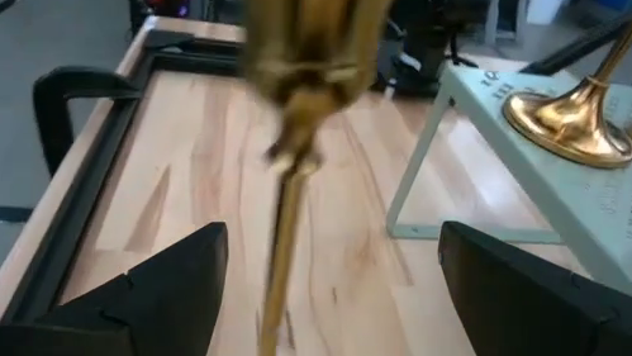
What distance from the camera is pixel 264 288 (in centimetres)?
30.8

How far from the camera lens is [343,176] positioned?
0.439 m

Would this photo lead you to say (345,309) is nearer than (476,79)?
No

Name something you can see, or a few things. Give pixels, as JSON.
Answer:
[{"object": "tallest candle stick holder", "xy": [286, 214]}]

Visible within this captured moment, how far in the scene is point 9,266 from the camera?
26.3 centimetres

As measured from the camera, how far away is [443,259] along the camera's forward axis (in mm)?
107

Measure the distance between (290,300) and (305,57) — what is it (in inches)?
10.41

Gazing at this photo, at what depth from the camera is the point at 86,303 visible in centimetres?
6.3

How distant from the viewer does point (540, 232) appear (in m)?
0.416

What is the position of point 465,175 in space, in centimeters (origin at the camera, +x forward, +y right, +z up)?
(48.1, 17.2, 0.3)

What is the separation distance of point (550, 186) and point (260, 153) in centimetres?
30.5

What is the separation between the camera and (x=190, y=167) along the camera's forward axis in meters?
0.406

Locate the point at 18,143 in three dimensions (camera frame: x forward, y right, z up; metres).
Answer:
(1.596, -1.207, 0.138)

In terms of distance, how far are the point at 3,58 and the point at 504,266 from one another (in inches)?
107.29

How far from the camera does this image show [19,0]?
272.9 cm

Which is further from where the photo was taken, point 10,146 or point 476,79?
point 10,146

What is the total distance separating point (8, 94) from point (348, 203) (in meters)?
2.111

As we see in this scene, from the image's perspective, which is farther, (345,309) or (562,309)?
(345,309)
